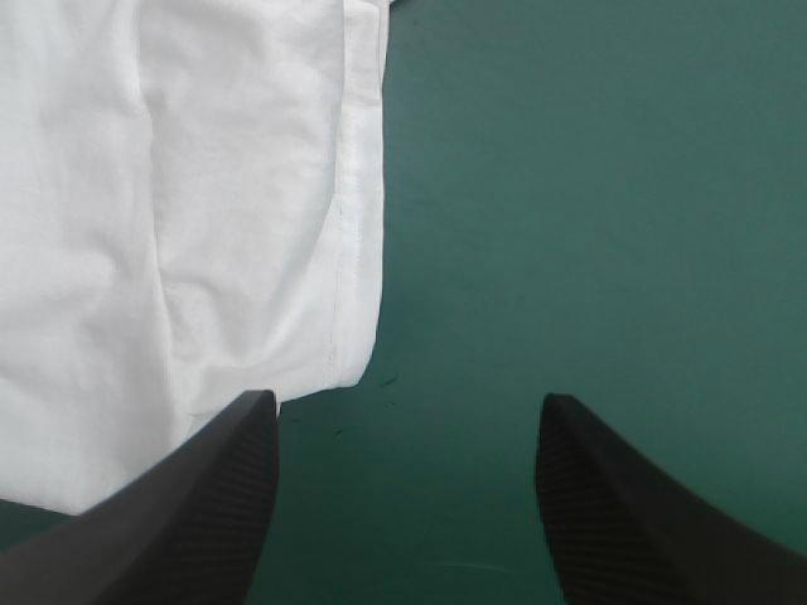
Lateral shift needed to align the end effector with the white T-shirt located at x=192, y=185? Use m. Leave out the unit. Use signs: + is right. -0.09
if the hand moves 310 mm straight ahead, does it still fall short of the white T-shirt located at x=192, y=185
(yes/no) no
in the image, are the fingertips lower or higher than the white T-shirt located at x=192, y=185 lower
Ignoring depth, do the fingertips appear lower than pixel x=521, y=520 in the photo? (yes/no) no
